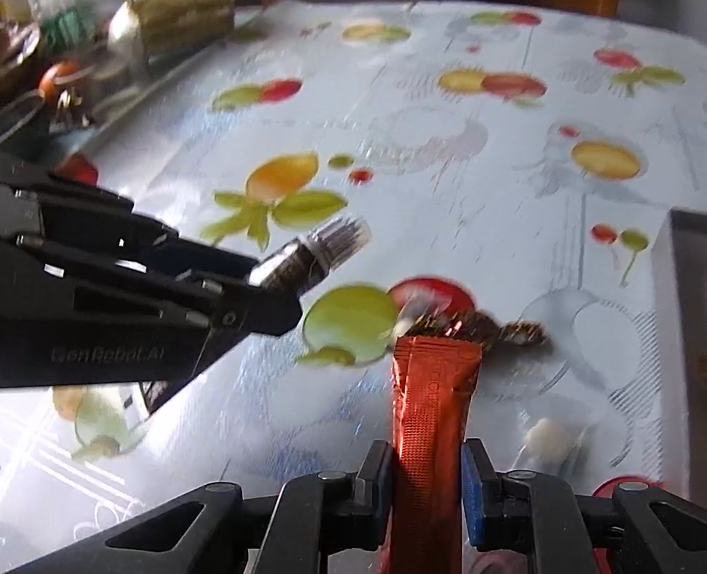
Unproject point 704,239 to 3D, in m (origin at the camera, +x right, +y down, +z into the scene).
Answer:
(0.203, -0.033, 0.247)

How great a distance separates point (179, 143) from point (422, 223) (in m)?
0.258

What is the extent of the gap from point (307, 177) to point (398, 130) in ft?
0.292

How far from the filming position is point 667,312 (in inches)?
8.63

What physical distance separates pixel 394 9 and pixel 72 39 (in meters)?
0.469

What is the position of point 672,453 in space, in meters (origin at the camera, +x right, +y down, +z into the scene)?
(0.132, 0.068, 0.174)

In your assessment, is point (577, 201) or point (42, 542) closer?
point (42, 542)

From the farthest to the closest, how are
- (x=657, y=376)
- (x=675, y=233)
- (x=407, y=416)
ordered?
1. (x=675, y=233)
2. (x=657, y=376)
3. (x=407, y=416)

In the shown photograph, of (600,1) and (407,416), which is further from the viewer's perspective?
(600,1)

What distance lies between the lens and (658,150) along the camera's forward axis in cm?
35.3

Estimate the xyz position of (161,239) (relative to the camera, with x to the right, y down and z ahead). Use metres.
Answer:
(-0.077, -0.020, 0.194)

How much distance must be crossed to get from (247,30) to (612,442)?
0.651 metres

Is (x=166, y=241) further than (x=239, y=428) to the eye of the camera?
No

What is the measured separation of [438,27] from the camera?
0.570 metres

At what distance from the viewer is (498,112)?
40.9 centimetres

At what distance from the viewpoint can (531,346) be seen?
24.6 cm

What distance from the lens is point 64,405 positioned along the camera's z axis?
26.3 centimetres

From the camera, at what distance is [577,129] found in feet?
1.248

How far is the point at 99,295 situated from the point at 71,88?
441 mm

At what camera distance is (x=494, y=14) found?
0.593 meters

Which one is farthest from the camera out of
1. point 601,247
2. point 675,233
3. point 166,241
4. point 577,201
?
point 577,201

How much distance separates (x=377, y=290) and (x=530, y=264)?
0.091m

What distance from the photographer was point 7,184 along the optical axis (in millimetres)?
153
